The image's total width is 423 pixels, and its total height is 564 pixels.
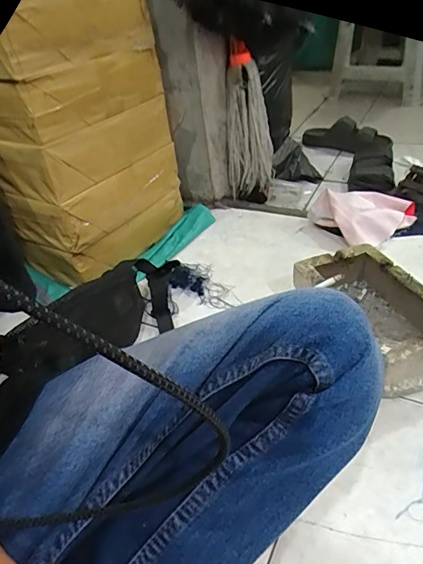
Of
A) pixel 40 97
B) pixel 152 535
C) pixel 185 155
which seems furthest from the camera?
pixel 185 155

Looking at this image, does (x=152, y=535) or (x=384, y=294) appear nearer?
(x=152, y=535)

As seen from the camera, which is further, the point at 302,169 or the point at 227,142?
the point at 302,169

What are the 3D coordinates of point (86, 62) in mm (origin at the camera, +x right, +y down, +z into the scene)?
(-177, -311, 625)

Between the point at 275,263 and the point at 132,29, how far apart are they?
0.439 meters

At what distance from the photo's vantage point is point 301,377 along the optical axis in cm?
29.4

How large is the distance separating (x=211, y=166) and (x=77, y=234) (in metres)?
0.363

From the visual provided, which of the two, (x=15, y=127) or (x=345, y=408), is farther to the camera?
(x=15, y=127)

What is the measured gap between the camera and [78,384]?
352mm

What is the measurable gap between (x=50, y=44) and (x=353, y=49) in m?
1.324

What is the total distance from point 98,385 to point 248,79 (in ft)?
2.346

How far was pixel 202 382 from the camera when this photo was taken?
0.312 m

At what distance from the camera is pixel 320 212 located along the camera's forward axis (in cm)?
83.9

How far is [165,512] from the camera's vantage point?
0.285 metres

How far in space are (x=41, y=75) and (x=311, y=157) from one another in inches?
33.76

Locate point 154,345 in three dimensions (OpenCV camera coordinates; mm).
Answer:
(-47, 52, 362)

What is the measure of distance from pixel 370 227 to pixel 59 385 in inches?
25.21

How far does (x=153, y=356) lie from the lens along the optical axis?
0.354m

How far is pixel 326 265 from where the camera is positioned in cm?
63.1

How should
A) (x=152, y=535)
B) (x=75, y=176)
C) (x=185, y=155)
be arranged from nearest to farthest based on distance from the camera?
(x=152, y=535)
(x=75, y=176)
(x=185, y=155)

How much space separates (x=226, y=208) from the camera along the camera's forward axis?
37.34 inches

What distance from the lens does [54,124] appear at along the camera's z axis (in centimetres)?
60.9

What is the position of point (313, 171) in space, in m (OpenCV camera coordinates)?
(0.273, -0.296, 1.183)
